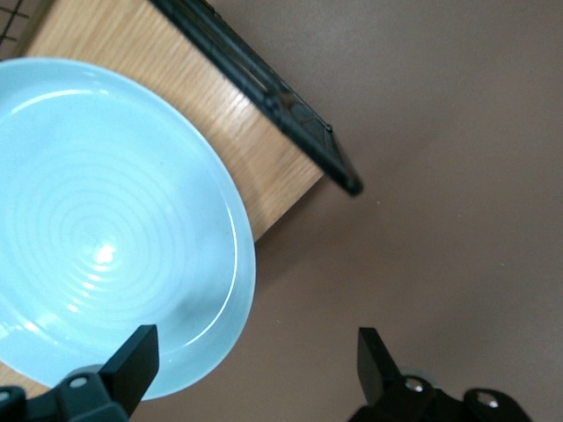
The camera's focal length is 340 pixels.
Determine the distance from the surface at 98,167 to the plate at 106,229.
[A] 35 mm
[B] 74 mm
[A] 35 mm
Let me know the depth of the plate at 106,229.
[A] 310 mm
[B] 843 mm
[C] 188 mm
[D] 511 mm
[C] 188 mm
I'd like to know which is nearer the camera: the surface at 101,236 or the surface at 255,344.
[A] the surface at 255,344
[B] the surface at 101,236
[B] the surface at 101,236
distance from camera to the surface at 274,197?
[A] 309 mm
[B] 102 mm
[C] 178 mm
[C] 178 mm
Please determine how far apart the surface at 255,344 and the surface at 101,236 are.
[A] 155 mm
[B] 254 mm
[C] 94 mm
[B] 254 mm
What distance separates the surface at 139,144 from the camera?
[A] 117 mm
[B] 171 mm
[B] 171 mm
